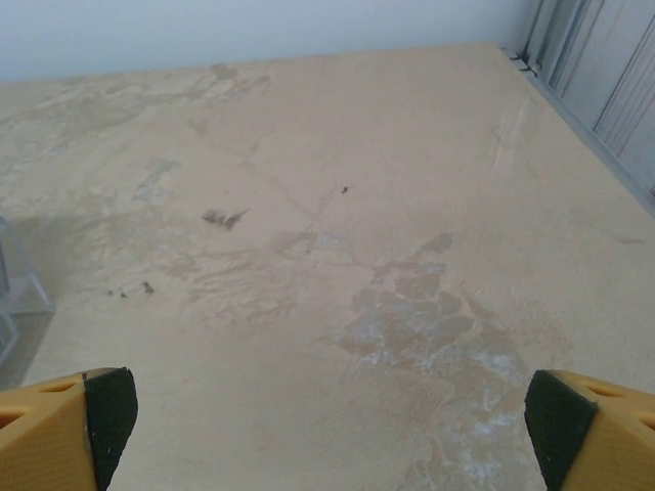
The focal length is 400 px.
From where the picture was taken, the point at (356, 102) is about 16.3 in away.
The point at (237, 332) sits 9.6 in from the camera.
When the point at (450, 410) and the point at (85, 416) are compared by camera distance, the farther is the point at (450, 410).
